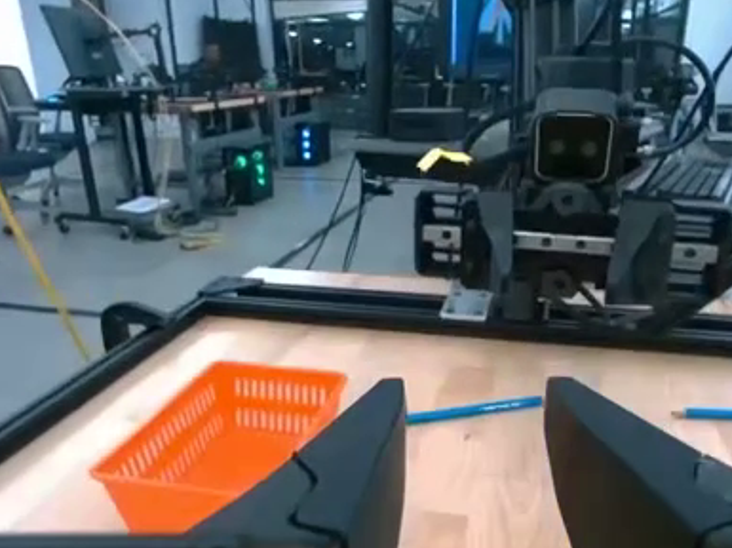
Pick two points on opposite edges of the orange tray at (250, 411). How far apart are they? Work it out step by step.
True size ≈ 15.7 cm
Opposite edges: (124, 519), (298, 370)
Size in pixels = √((298 − 124)² + (519 − 370)²) = 229 px
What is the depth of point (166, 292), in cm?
312.1
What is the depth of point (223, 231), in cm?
420.3
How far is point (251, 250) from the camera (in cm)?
377.9
